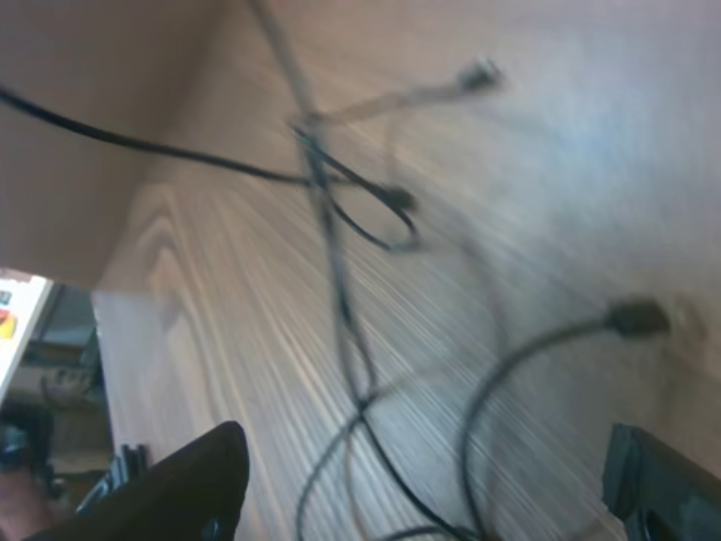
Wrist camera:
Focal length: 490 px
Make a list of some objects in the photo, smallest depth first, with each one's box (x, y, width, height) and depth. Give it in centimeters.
- black cable: [457, 299, 213, 240]; 18.4 cm
- black cable: [294, 398, 80, 143]; 27.4 cm
- black cable: [291, 125, 128, 126]; 29.7 cm
- black cable: [249, 0, 220, 541]; 37.7 cm

